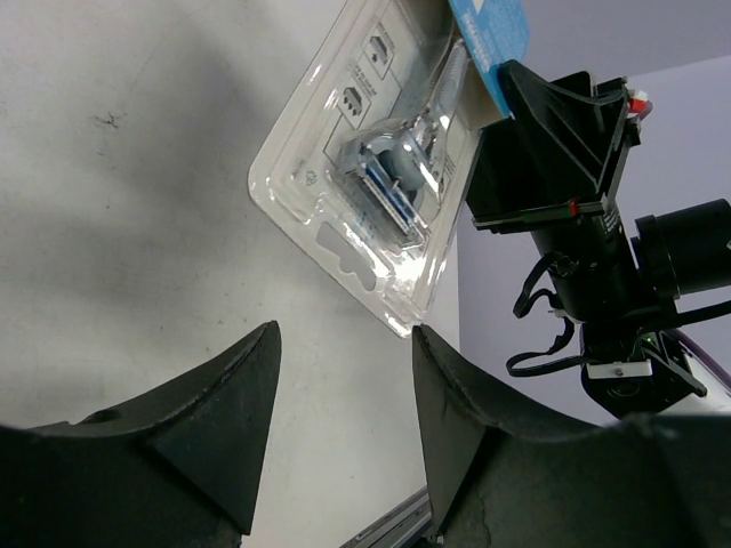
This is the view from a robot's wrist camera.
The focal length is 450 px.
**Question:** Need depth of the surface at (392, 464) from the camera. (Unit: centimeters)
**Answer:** 52.2 centimeters

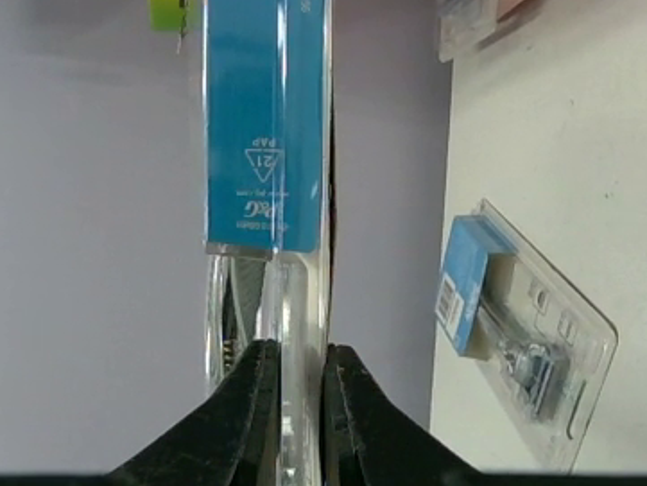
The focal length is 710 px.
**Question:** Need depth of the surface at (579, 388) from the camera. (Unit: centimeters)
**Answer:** 38.1 centimeters

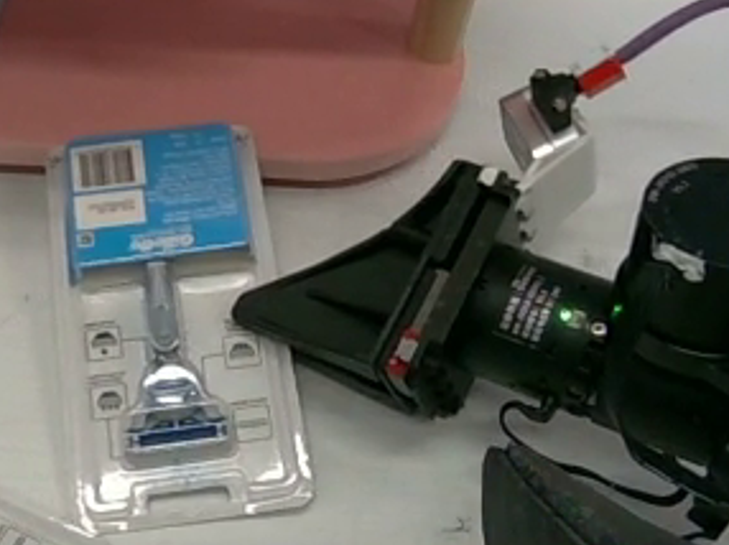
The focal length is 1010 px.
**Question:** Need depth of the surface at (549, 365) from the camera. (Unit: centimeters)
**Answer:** 39.9 centimeters

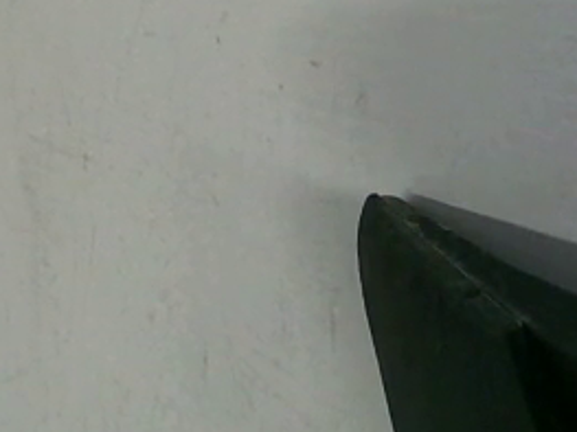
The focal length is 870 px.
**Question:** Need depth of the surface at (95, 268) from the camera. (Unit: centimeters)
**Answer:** 26.6 centimeters

